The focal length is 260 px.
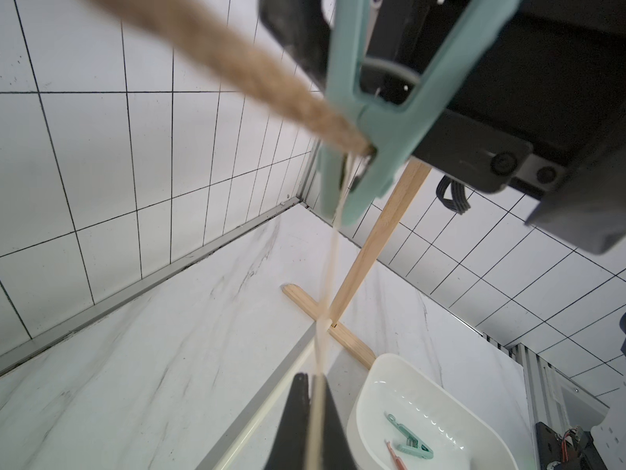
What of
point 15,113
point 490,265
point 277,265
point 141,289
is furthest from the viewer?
point 490,265

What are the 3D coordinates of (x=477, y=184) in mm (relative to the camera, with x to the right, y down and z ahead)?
(60, -17, 99)

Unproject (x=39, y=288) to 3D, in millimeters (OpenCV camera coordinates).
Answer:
(-348, 64, 320)

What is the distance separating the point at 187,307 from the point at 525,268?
71.4cm

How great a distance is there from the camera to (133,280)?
1.426 ft

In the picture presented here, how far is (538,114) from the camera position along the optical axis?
8.8cm

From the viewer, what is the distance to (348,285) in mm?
439

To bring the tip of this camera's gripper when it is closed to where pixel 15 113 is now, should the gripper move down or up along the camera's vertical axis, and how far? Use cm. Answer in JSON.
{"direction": "up", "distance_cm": 15.1}

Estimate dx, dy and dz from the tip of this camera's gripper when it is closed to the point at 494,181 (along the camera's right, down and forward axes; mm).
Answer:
(67, -68, 1)

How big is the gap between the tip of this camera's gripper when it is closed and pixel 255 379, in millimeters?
352

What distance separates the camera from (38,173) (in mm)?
259

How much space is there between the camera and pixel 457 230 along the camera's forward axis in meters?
0.658

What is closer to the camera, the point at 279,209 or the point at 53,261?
the point at 53,261

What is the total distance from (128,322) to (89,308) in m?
0.069

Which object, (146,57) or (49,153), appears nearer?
(49,153)

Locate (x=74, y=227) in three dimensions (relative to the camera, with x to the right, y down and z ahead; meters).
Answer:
(-0.298, -0.009, 0.316)

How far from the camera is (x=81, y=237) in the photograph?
330 mm

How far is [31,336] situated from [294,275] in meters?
0.418

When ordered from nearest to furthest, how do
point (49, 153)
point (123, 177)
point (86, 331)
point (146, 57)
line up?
point (49, 153) < point (146, 57) < point (123, 177) < point (86, 331)

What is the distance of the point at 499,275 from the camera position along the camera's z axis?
648 millimetres

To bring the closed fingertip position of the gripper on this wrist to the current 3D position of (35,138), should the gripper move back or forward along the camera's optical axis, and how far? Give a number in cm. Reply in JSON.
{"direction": "forward", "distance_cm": 14.8}

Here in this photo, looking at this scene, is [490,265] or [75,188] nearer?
[75,188]

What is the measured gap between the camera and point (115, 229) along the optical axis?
362 mm

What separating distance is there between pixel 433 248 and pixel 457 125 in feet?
2.179

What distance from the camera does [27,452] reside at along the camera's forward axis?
0.263 metres

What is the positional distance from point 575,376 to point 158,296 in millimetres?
934

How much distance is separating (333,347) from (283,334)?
95mm
